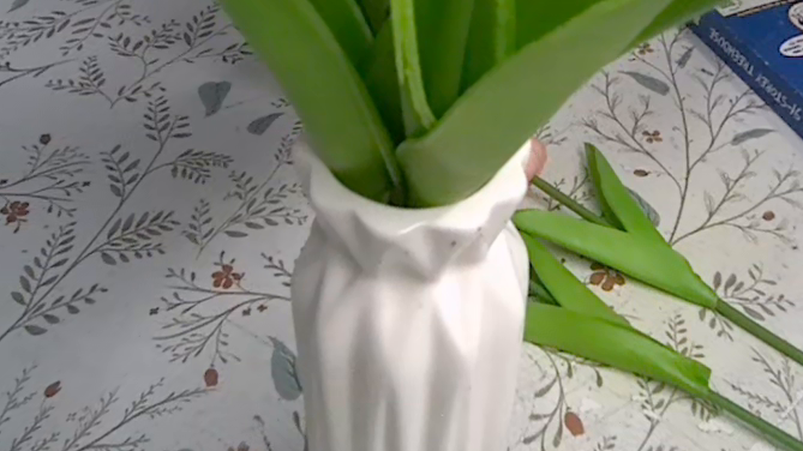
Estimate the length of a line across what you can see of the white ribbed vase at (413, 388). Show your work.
Physical span ≈ 5.3 cm
Endpoints: (301, 385), (515, 391)
Span in the image = √((515 - 301)² + (391 - 385)²) = 214 px
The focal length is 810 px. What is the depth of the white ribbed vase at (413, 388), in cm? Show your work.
Depth = focal length × physical span / span in the image = 810 × 5.3 / 214 = 20.1 cm
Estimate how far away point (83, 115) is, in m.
0.444
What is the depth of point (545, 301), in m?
0.366
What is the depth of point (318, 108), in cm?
15.4
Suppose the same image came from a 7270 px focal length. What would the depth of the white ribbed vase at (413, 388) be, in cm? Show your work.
Depth = focal length × physical span / span in the image = 7270 × 5.3 / 214 = 180.1 cm
